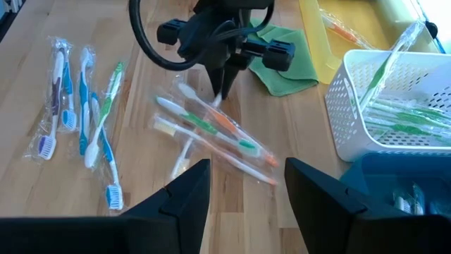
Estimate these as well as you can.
In the wrist camera image, what side-to-side and up-down translation aligns the tool tip with the blue-white toothbrush at (87, 56) (mm)? Roughly is fine.
247 left and 32 up

Checking alignment with the blue bin at (382, 173): does the arm go left or right?
right

What is the remaining forward travel for the fingers to reach the green cloth at (287, 82) (mm)? Roughly is fine.
295

How far do I shift left or right to line up with the white basket at (418, 81) (mm)? Roughly is fine.
296 right

Does reaching the green cloth at (287, 82) mean moving the hand left or right?
right

Along the gripper's pointing direction, would the blue bin at (382, 173) lie beyond a 400mm advance? Return a boolean.
False

